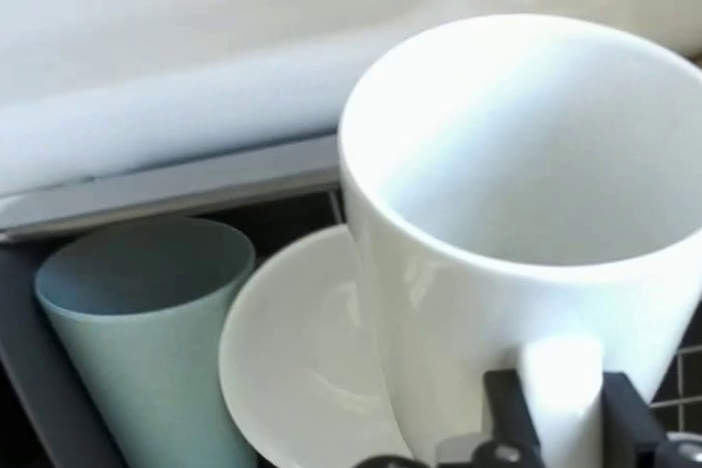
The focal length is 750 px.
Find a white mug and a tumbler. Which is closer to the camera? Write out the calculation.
White mug: at (461, 313), depth ≈ 15.8 cm
Tumbler: at (159, 373), depth ≈ 30.6 cm
Depths: 15.8 < 30.6
Closer to the camera: white mug
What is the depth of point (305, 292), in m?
0.316
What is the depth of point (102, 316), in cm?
28.8
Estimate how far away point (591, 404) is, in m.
0.158
